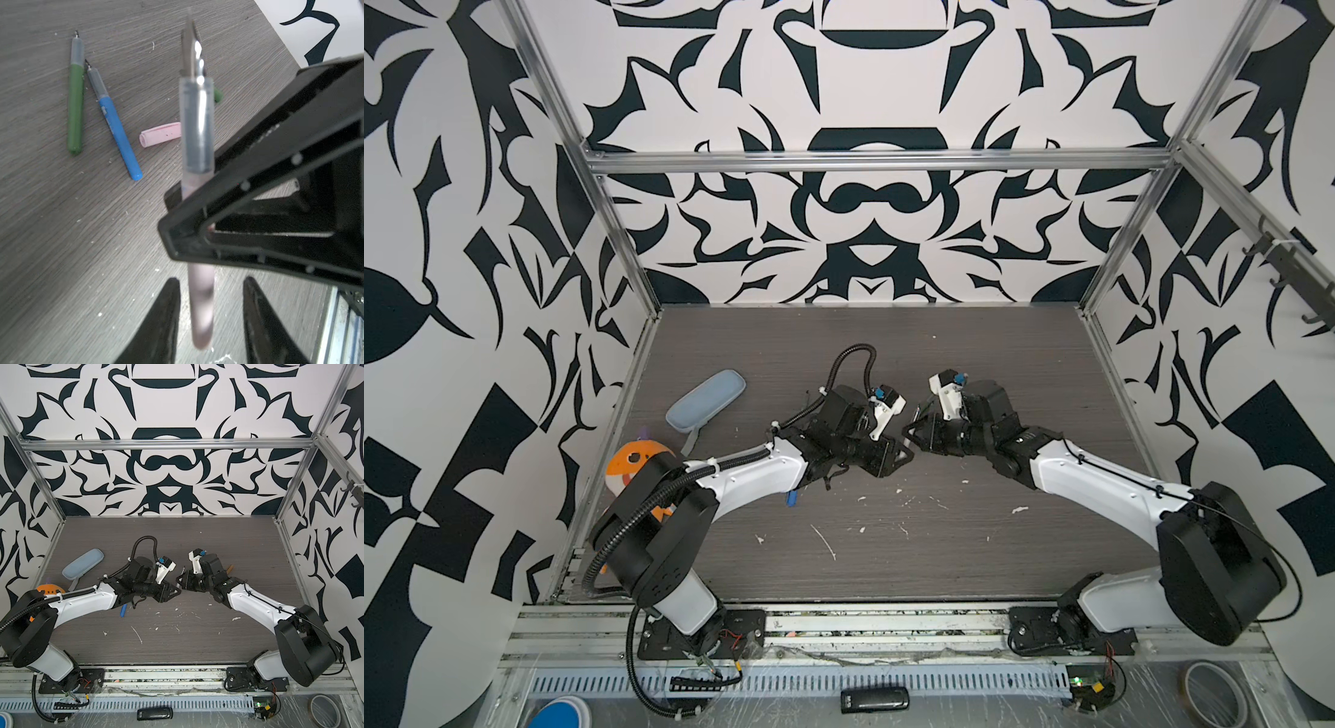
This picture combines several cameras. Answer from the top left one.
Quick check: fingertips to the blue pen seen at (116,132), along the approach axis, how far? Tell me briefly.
Roughly 12.5 centimetres ahead of the tips.
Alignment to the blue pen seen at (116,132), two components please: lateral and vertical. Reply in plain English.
Needs 8.5 centimetres to the left and 3.5 centimetres up to point at the blue pen seen at (116,132).
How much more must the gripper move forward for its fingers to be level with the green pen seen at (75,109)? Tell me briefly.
Roughly 12.1 centimetres ahead of the tips.
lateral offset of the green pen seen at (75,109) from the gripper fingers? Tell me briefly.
It's 11.6 centimetres to the left.
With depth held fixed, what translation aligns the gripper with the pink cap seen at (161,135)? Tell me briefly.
Shift 4.8 centimetres to the left and 2.7 centimetres up.
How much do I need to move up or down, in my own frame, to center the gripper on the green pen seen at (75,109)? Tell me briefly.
You need 5.5 centimetres up.
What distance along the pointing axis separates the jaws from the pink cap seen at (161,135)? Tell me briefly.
Approximately 14.7 centimetres.
